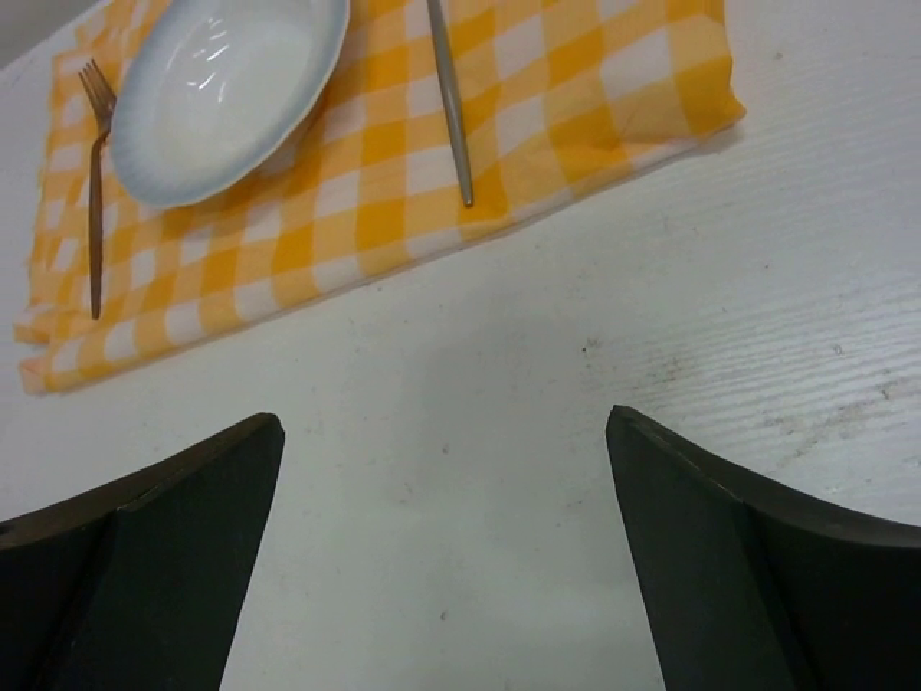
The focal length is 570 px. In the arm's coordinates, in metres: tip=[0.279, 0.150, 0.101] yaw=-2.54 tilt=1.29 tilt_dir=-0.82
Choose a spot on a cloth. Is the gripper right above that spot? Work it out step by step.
Cloth: pixel (583, 92)
Spot straight below the gripper: (545, 468)
Error right in the picture ≈ 0.037 m
Error up in the picture ≈ 0.135 m
Picture right, in the arm's axes = (cos(yaw), sin(yaw)) = (cos(-2.54), sin(-2.54)) = (-0.824, -0.566)
Picture up, in the arm's axes = (-sin(yaw), cos(yaw)) = (0.566, -0.824)
Move = error right × picture right + error up × picture up = 0.037 × (-0.824, -0.566) + 0.135 × (0.566, -0.824) = (0.046, -0.132) m
Target = tip + move = (0.279, 0.150) + (0.046, -0.132) = (0.325, 0.018) m
Distance to move = √(0.046² + (-0.132)²) = 0.140 m
Lined up (within 0.02 m)? 0.140 ≥ 0.02, so no
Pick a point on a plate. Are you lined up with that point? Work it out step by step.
Plate: pixel (225, 75)
Spot straight below the gripper: (545, 468)
Error right in the picture ≈ -0.183 m
Error up in the picture ≈ 0.256 m
Picture right, in the arm's axes = (cos(yaw), sin(yaw)) = (cos(-2.54), sin(-2.54)) = (-0.824, -0.566)
Picture up, in the arm's axes = (-sin(yaw), cos(yaw)) = (0.566, -0.824)
Move = error right × picture right + error up × picture up = -0.183 × (-0.824, -0.566) + 0.256 × (0.566, -0.824) = (0.296, -0.107) m
Target = tip + move = (0.279, 0.150) + (0.296, -0.107) = (0.575, 0.043) m
Distance to move = √(0.296² + (-0.107)²) = 0.315 m
Lined up (within 0.02 m)? 0.315 ≥ 0.02, so no
